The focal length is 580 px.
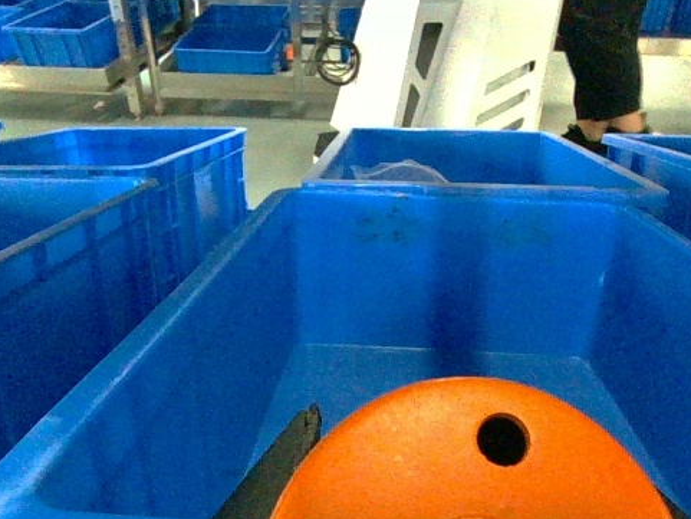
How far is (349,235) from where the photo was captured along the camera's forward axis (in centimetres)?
54.1

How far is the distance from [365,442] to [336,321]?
50.3 cm

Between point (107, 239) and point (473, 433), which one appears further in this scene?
point (107, 239)

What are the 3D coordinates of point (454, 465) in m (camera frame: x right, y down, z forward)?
(0.012, 0.023, 0.061)

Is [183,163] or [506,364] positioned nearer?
[506,364]

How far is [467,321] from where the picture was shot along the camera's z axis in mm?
556

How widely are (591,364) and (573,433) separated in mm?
523

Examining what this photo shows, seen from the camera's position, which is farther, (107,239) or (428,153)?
(428,153)

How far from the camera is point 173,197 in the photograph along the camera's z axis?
2.272 ft

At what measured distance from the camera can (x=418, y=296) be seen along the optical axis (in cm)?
55.2

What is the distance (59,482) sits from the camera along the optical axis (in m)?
0.17

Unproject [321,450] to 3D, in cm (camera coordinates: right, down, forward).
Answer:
(-0.3, 2.2, 6.7)

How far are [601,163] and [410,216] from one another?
11.94 inches

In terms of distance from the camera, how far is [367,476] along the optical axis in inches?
2.45

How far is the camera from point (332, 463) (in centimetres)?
6.4

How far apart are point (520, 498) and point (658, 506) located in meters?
0.02

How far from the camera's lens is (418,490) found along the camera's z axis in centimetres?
6.0

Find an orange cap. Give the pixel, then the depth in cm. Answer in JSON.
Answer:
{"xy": [477, 513], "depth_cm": 5.9}
